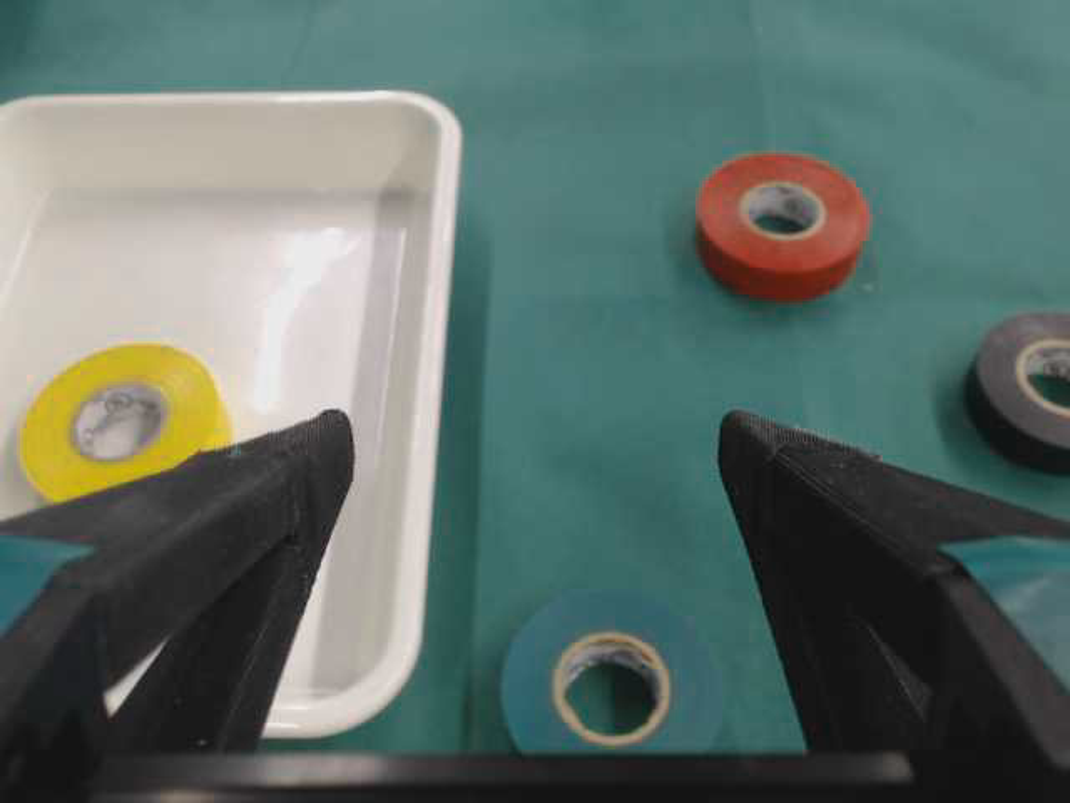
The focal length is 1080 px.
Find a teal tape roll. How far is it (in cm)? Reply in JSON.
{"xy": [589, 628], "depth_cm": 36.5}
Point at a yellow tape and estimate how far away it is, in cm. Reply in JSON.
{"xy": [131, 410], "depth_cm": 42.8}
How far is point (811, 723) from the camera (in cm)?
12.8
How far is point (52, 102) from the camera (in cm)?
49.8
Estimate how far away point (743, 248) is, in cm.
46.1
